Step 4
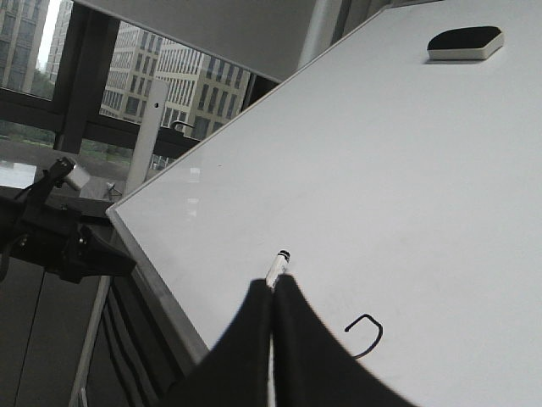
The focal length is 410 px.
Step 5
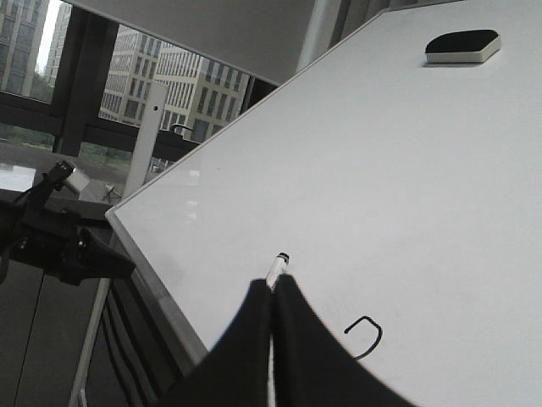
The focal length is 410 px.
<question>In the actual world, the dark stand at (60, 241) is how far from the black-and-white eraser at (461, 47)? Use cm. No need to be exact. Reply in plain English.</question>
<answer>Roughly 64cm.</answer>
